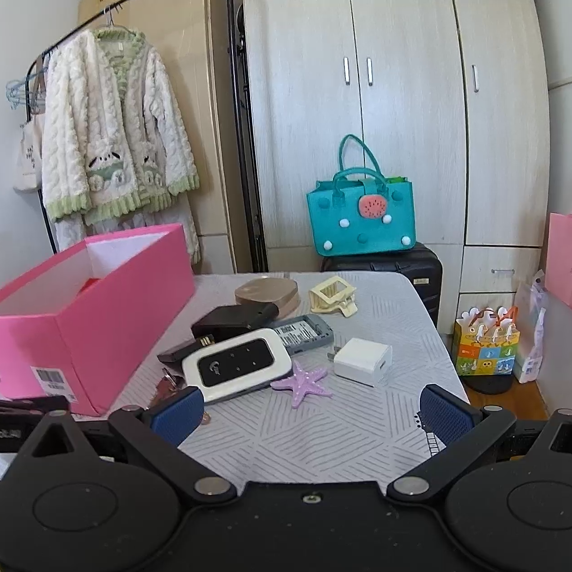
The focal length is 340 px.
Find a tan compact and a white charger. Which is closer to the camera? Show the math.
Tan compact: pixel (267, 291), depth ≈ 41.5 cm
White charger: pixel (364, 361), depth ≈ 28.6 cm
Depths: 28.6 < 41.5
Closer to the camera: white charger
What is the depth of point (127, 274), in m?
0.303
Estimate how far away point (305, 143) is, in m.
0.969
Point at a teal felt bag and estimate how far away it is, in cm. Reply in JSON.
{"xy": [361, 217], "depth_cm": 89.5}
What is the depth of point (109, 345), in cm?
27.2
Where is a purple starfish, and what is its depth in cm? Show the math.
Pixel: (303, 382)
Edge pixels: (280, 390), (326, 373)
Size in the image = √((326 - 280)² + (390 - 373)²) = 49 px
Actual size ≈ 4.4 cm
Distance = focal length × actual size / size in the image = 340 × 4.4 / 49 = 30.5 cm
